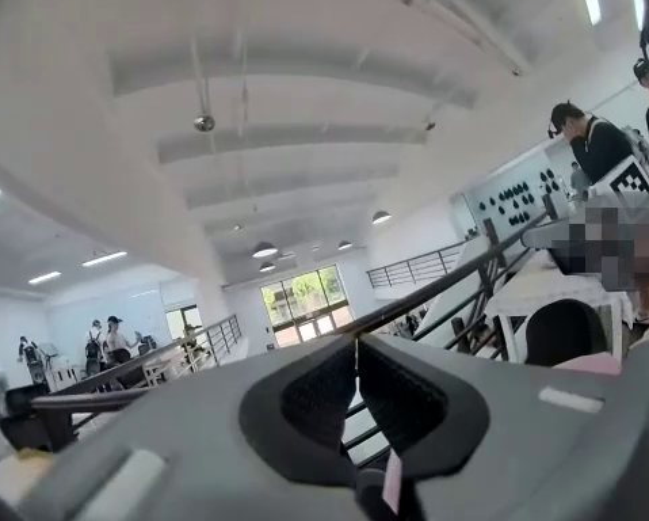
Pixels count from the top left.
Operator: Less than 38 ft from the camera: is that where the spot at (407, 168) is?
Robot: Yes.
Operator: Less than 30 ft from the camera: is that where the spot at (256, 174) is?
Robot: Yes.
Operator: Less than 2.9 ft from the camera: is that where the spot at (415, 68) is?
Robot: No.
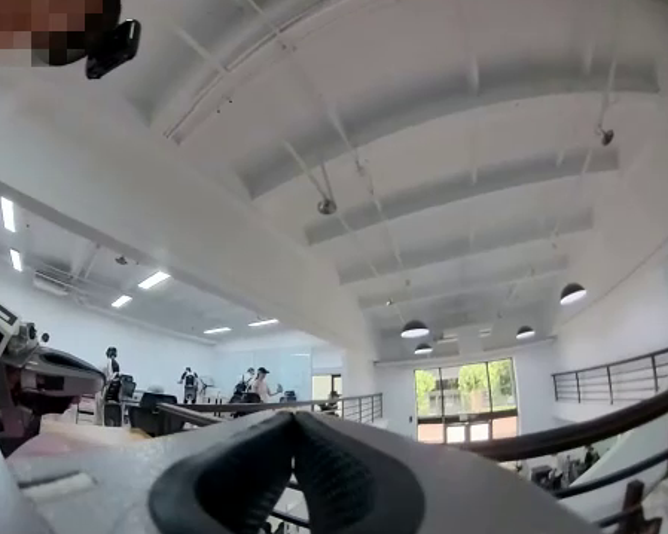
Operator: Less than 4.3 ft from the camera: is that where the spot at (420, 174) is?
Robot: No.
Operator: Less than 6 ft from the camera: is that where the spot at (274, 182) is?
Robot: No.
Operator: Less than 4 ft from the camera: is that where the spot at (232, 249) is?
Robot: No.
